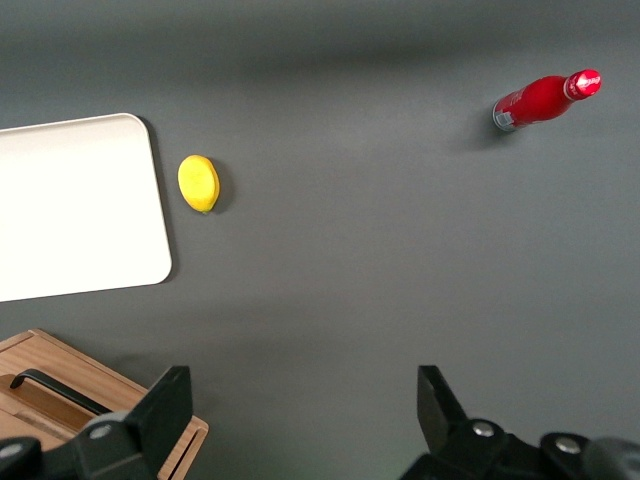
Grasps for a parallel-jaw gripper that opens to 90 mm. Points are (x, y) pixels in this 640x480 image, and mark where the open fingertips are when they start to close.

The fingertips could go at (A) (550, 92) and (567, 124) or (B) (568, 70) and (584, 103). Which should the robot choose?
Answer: B

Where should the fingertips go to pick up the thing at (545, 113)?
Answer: [[561, 70], [574, 111]]

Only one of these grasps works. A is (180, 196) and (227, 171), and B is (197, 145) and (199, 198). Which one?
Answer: A

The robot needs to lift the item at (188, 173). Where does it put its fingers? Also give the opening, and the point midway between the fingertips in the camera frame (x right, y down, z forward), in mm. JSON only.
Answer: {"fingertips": [[175, 188], [230, 178]], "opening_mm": 88, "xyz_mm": [-188, -88, 595]}

